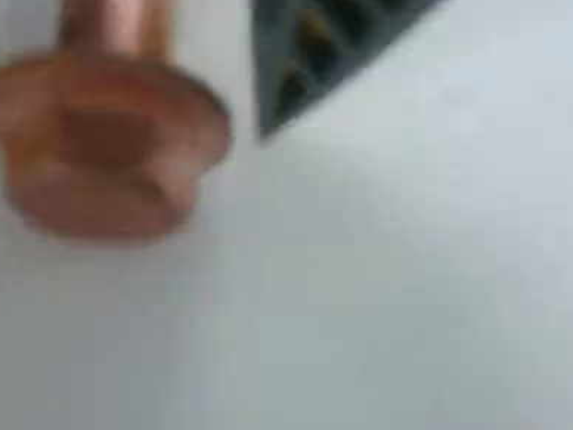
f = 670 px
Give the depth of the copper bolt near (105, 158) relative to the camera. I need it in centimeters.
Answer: 9.5 centimeters
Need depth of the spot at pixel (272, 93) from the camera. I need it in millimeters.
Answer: 102 millimeters
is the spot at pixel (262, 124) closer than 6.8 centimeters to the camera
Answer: No
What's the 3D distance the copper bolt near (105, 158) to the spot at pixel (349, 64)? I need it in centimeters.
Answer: 3.6 centimeters
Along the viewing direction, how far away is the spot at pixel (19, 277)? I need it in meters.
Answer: 0.122 meters
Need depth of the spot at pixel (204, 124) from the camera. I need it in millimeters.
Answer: 99 millimeters
